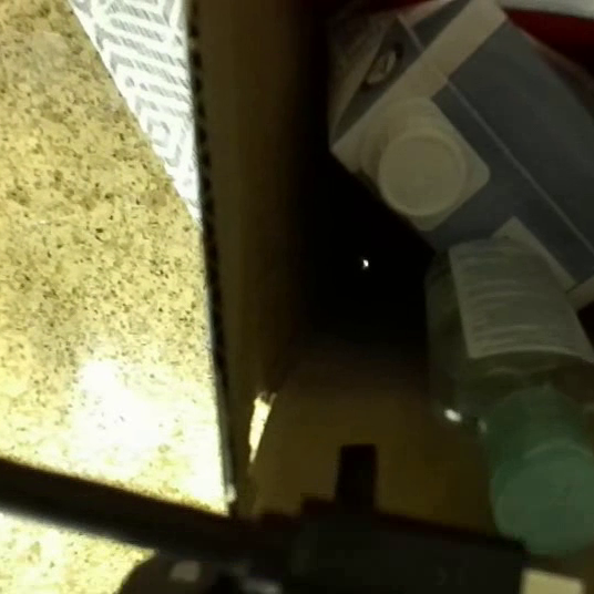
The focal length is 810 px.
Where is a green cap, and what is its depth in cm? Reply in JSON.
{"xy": [552, 480], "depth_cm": 14.7}
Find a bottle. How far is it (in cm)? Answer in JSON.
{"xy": [518, 375], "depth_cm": 17.2}
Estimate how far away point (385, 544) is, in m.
0.094
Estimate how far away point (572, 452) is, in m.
0.147
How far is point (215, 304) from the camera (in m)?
0.121
